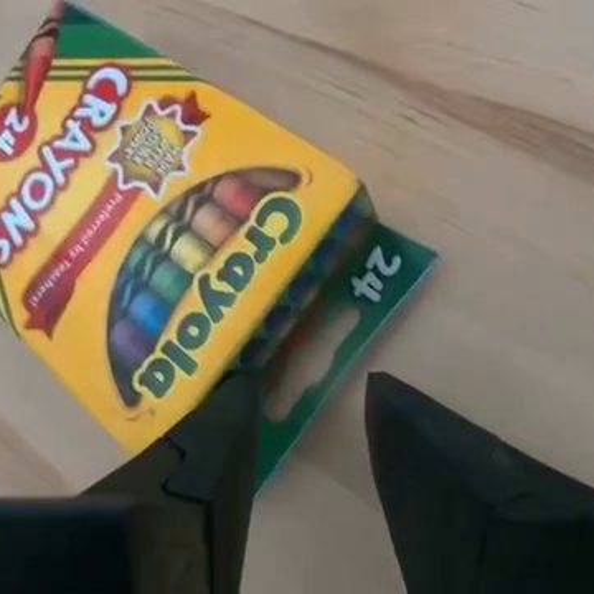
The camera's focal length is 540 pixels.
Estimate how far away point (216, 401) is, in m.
0.087
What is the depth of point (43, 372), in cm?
15.2
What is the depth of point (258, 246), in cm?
10.1
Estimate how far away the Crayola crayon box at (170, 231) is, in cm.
11.2
